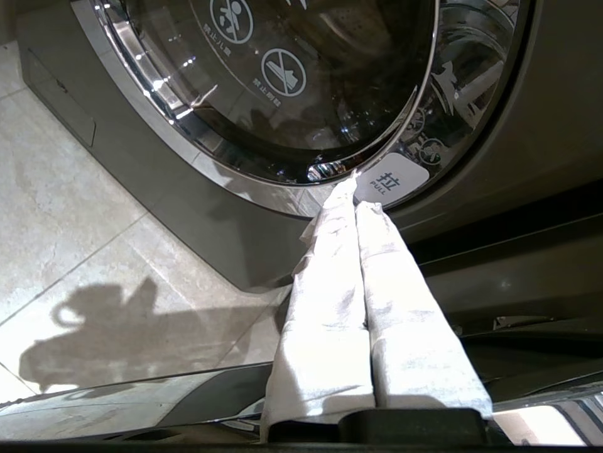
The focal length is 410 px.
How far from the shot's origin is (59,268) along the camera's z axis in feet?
2.58

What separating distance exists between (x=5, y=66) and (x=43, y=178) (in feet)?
0.65

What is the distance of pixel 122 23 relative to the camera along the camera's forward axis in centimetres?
51.3

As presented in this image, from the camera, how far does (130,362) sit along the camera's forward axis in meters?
0.80

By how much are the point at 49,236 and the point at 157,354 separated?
11.79 inches

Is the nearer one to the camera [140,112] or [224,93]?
[224,93]

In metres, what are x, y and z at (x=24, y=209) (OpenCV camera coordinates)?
(-0.507, -0.031, 0.782)

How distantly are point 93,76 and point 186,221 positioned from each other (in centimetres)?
30.2

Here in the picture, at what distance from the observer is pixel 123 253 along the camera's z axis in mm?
845

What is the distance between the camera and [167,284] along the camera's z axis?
0.87 meters

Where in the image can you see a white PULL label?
(391, 183)

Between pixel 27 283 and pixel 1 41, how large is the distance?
40.1cm

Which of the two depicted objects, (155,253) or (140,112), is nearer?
(140,112)

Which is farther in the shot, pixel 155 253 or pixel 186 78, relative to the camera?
pixel 155 253

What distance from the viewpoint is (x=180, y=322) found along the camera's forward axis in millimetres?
864

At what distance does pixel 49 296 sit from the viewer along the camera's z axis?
0.77 metres

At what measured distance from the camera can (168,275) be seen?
0.88 m

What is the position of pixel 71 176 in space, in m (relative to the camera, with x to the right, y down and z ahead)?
(-0.450, -0.098, 0.834)
